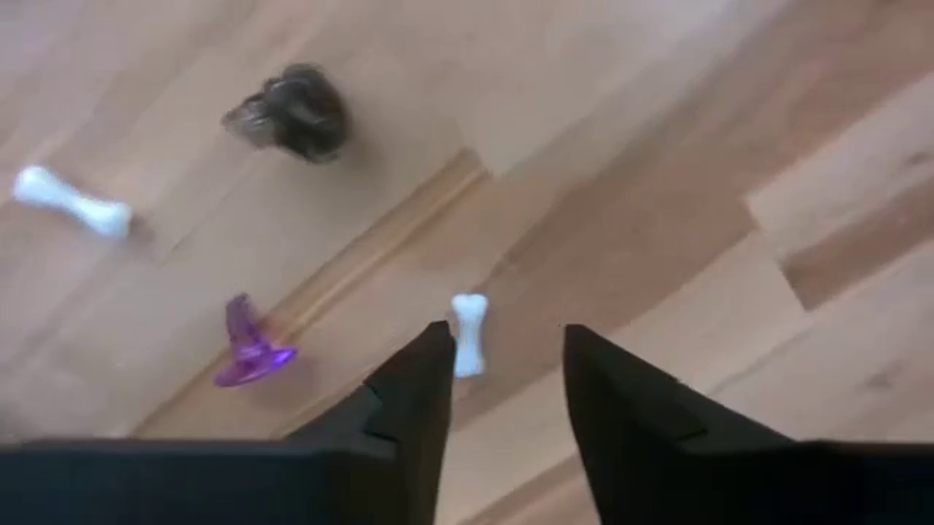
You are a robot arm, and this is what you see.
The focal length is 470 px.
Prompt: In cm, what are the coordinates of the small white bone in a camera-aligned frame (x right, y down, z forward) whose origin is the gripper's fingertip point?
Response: [-1.0, 0.1, 2.9]

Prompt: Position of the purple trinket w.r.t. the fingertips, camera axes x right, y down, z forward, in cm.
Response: [-7.3, 0.5, 2.6]

